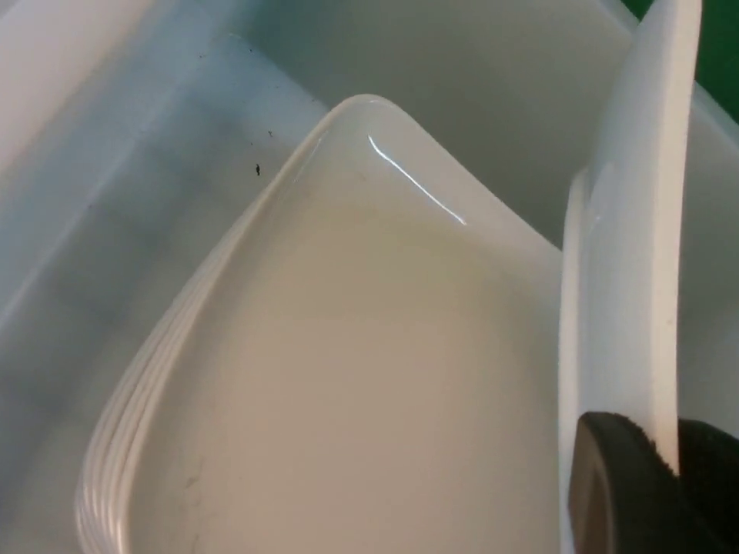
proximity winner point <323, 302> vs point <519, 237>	Point <323, 302>.
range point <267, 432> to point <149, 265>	0.09 meters.
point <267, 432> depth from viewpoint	0.25 meters.
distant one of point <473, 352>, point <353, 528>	Point <473, 352>.
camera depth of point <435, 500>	0.28 meters.
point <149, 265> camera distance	0.29 meters.
